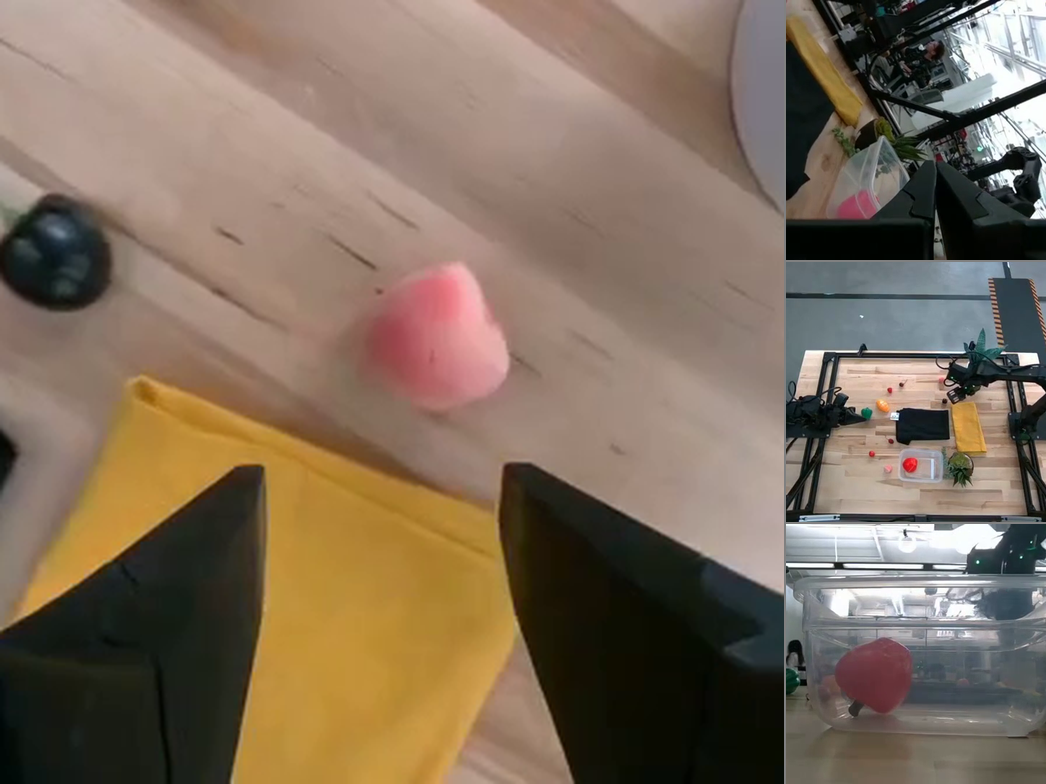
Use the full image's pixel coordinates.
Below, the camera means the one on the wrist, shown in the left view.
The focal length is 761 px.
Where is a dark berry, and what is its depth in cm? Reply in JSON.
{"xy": [54, 253], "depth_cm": 16.4}
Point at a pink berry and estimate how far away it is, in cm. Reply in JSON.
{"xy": [442, 335], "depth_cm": 16.1}
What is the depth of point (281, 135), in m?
0.178
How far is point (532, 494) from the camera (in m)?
0.093
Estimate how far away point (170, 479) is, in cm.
17.6
